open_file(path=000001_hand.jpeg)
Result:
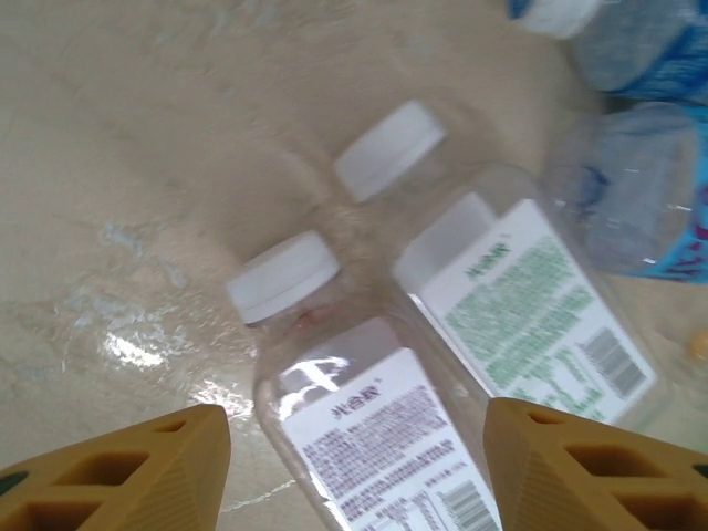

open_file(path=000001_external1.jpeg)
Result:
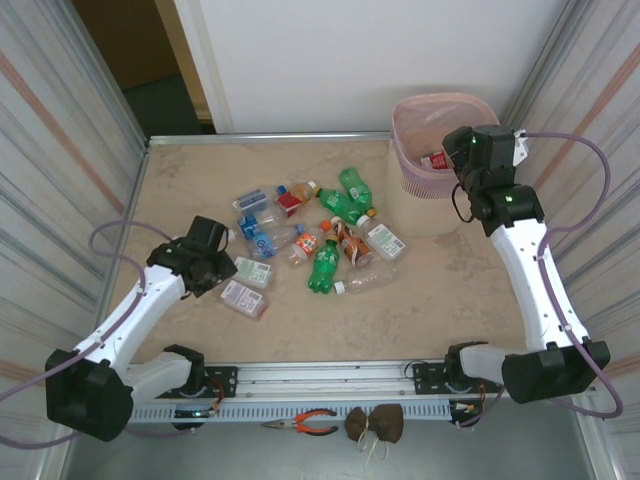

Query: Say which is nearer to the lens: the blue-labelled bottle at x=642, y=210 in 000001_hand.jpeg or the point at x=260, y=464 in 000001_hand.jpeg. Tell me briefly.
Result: The blue-labelled bottle at x=642, y=210 in 000001_hand.jpeg, I think.
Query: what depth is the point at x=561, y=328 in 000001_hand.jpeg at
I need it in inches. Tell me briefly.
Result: That's 6.3 inches.
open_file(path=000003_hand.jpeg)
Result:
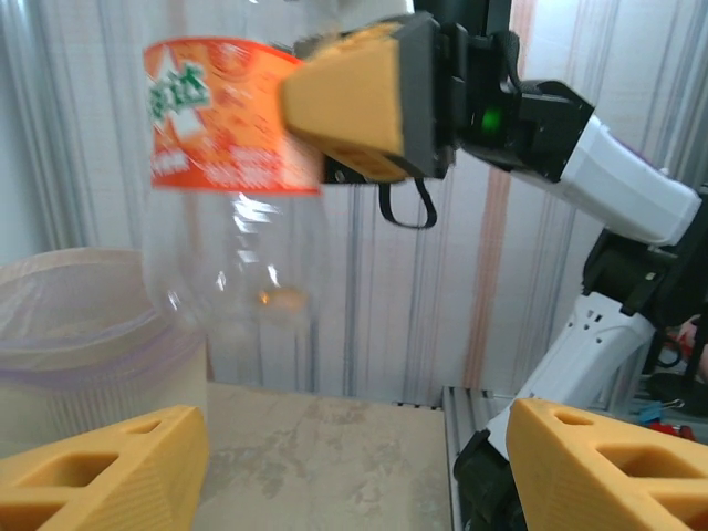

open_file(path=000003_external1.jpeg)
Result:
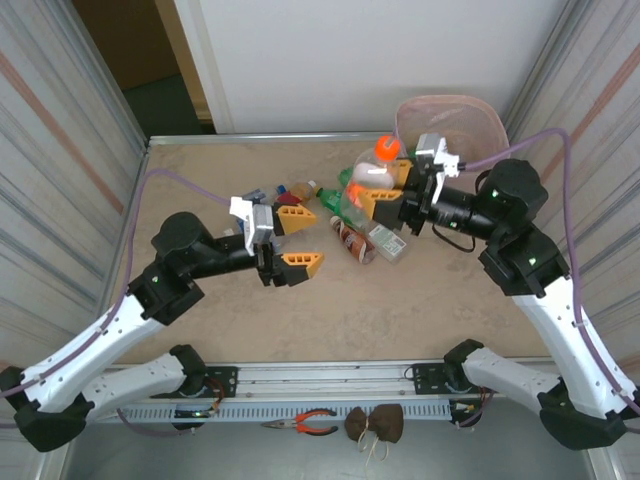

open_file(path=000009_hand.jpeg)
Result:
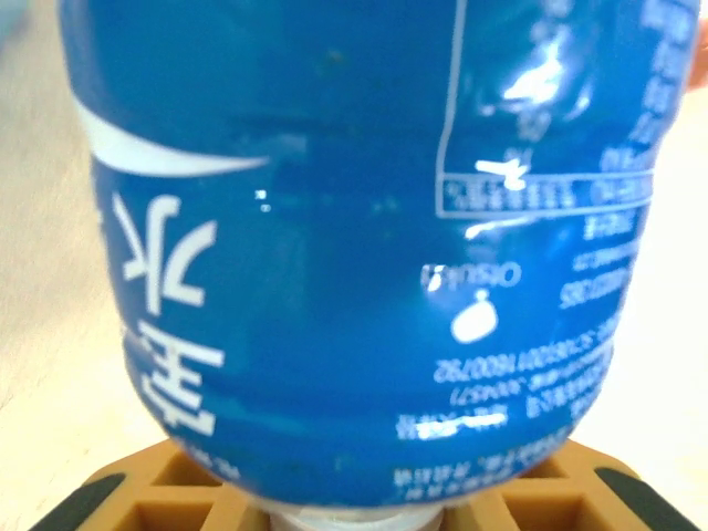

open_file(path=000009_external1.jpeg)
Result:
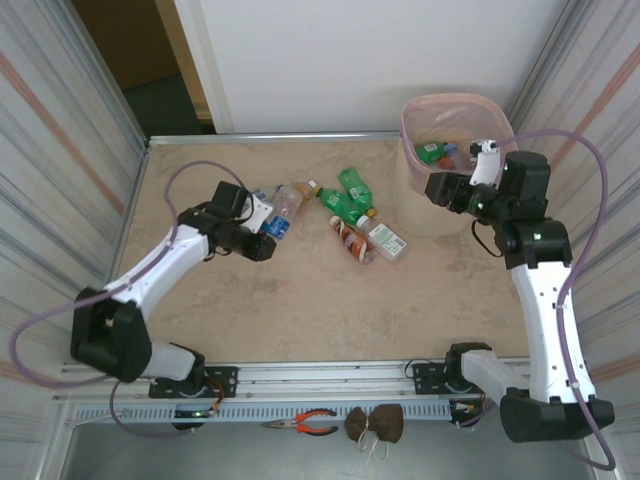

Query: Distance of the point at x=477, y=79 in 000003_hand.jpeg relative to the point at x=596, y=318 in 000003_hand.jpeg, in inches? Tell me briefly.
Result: About 10.9 inches.
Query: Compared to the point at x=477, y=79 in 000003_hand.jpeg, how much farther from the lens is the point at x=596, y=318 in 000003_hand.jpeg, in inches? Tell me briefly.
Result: Estimated 5.7 inches.
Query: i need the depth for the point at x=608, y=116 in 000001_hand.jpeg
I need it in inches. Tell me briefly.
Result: That's 6.6 inches.
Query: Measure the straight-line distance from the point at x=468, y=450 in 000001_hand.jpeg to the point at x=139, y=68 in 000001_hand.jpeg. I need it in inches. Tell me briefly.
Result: Around 7.6 inches, point to point.
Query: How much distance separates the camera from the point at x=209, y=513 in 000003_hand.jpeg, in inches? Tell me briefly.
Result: About 21.3 inches.
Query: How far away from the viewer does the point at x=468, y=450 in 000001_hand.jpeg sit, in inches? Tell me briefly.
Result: Depth: 6.4 inches.
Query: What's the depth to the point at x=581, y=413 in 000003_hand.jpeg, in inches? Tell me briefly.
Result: The depth is 3.2 inches.
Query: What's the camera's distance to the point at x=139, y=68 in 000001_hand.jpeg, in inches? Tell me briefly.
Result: Depth: 6.5 inches.
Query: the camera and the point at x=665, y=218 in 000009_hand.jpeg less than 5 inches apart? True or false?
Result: False
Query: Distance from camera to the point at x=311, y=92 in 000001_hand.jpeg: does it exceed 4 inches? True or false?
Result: True
